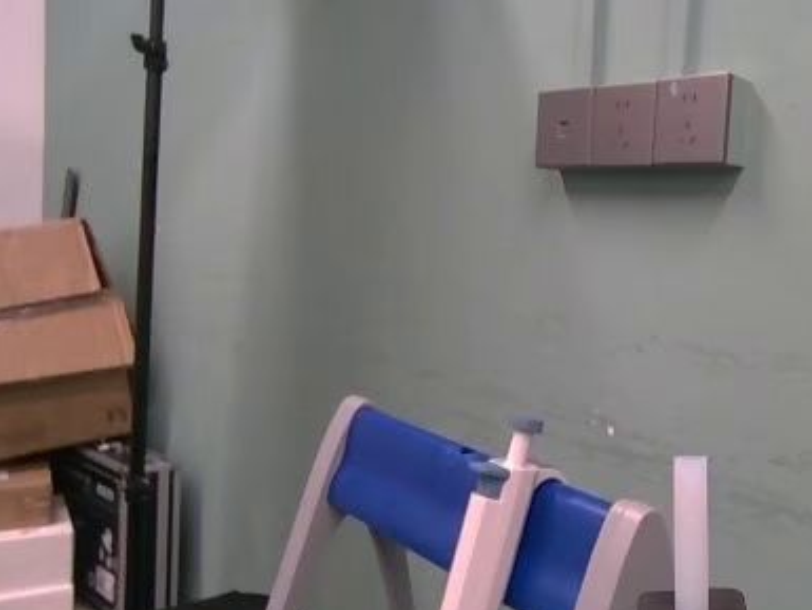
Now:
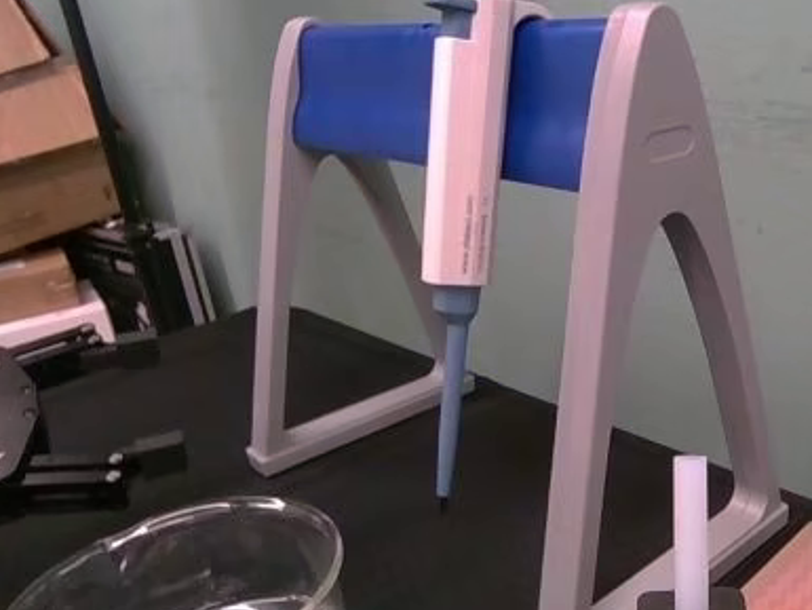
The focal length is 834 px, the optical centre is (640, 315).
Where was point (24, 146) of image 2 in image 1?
[49, 366]
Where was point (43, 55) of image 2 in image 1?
[94, 287]
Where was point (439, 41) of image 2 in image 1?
[475, 496]
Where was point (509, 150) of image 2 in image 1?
[513, 583]
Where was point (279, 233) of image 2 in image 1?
[295, 578]
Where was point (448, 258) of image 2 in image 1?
out of view
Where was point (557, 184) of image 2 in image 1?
out of view
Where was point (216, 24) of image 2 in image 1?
[260, 293]
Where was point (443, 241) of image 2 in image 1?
out of view
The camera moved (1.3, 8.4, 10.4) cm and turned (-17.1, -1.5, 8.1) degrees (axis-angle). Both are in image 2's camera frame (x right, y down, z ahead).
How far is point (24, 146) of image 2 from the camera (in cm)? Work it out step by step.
Match in image 1: (49, 366)
Lens distortion: too large to triangulate
Estimated depth: about 147.9 cm
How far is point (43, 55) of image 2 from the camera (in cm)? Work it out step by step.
Match in image 1: (94, 287)
Lens distortion: too large to triangulate
Estimated depth: about 150.5 cm
